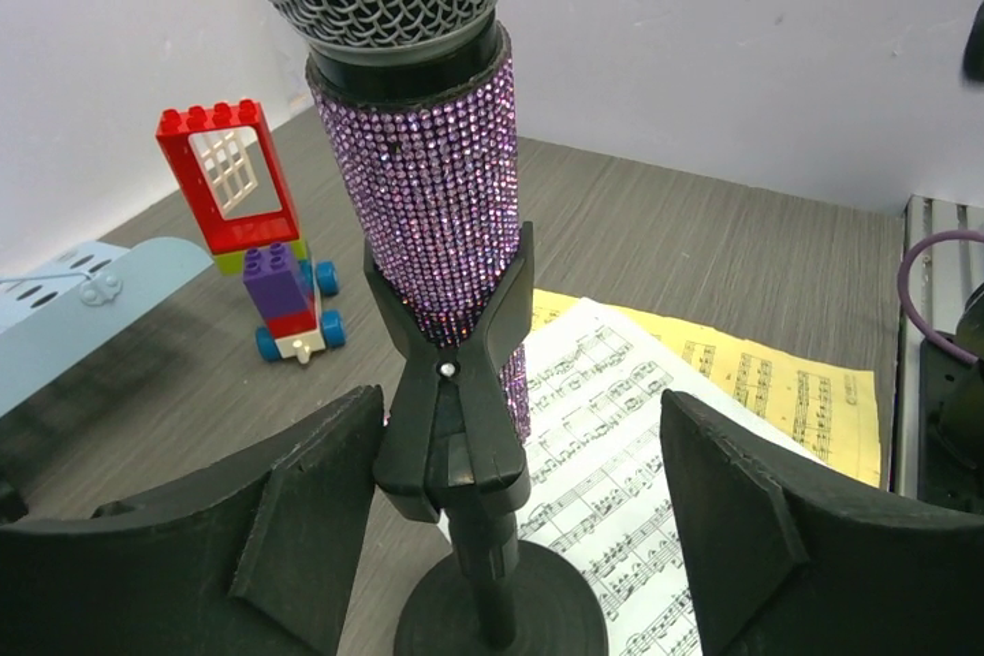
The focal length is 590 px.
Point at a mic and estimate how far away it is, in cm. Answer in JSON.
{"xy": [409, 67], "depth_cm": 10.1}
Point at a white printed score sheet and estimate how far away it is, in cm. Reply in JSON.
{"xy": [602, 368], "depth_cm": 43.7}
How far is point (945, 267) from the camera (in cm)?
51.4
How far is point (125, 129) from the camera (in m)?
0.588
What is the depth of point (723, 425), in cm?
11.4
